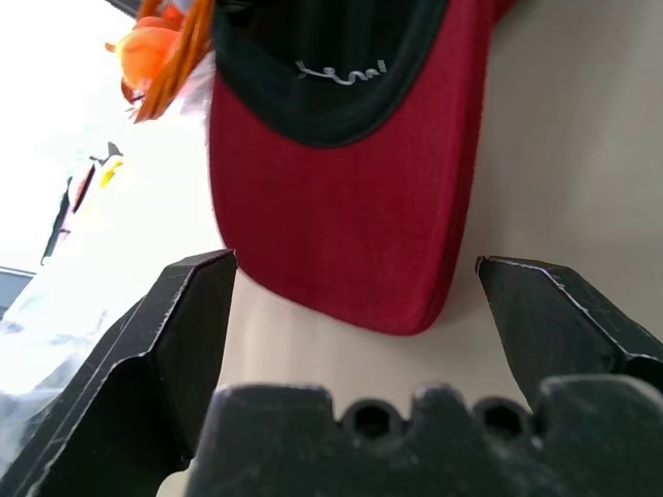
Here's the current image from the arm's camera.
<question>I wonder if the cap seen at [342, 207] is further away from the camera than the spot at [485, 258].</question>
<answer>yes</answer>
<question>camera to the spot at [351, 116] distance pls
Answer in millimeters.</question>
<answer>Seen from the camera, the spot at [351, 116] lies at a depth of 153 millimeters.</answer>
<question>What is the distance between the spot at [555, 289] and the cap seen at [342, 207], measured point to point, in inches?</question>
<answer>The real-world distance between the spot at [555, 289] and the cap seen at [342, 207] is approximately 3.7 inches.</answer>
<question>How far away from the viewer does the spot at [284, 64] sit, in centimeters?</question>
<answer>In this image, the depth of the spot at [284, 64] is roughly 18.8 centimeters.</answer>
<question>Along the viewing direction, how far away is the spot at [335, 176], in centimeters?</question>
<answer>The depth of the spot at [335, 176] is 16.0 centimeters.</answer>
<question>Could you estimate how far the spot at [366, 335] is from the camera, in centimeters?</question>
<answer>From where the picture was taken, the spot at [366, 335] is about 15.5 centimeters away.</answer>
